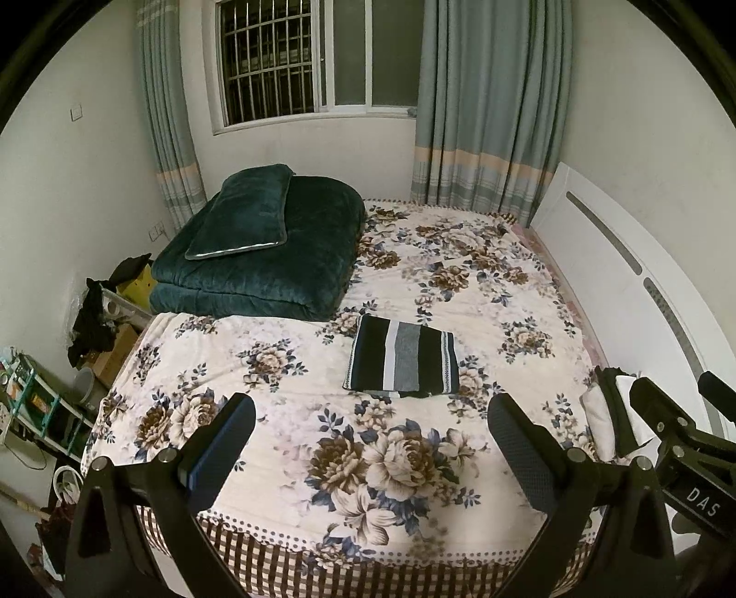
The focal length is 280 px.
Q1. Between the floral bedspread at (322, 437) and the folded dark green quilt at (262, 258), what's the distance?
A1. 23.4 in

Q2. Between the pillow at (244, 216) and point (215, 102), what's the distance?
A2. 47.0 in

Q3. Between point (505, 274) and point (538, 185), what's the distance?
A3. 31.4 in

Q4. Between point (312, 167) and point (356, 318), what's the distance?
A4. 45.5 in

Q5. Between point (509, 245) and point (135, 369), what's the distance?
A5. 64.6 in

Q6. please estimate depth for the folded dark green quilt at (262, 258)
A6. 34.5 in

